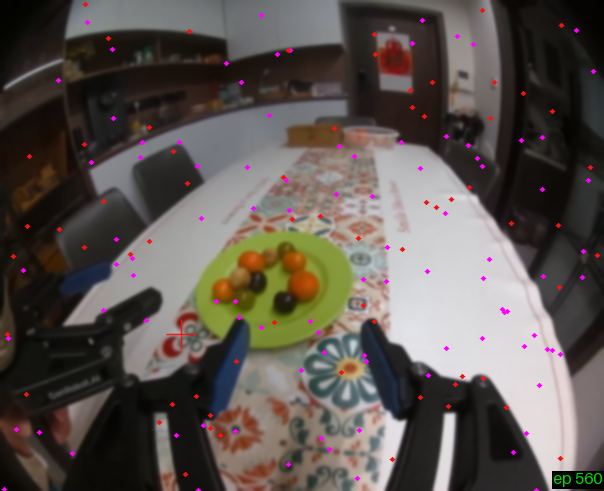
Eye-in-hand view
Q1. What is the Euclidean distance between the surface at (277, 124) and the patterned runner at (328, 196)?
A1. 1671 millimeters

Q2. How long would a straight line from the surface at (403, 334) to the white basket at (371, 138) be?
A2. 891 millimeters

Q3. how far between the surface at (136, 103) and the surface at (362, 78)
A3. 1991 millimeters

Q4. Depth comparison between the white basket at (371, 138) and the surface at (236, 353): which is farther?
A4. the white basket at (371, 138)

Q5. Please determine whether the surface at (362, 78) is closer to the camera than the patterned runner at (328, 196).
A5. no

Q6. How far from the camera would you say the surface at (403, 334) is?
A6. 249 millimeters

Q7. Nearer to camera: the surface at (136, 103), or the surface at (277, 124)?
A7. the surface at (136, 103)

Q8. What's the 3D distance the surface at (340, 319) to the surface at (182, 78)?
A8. 2227 millimeters

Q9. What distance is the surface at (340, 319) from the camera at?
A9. 277 millimeters

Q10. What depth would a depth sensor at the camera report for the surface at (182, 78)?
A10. 1326 millimeters

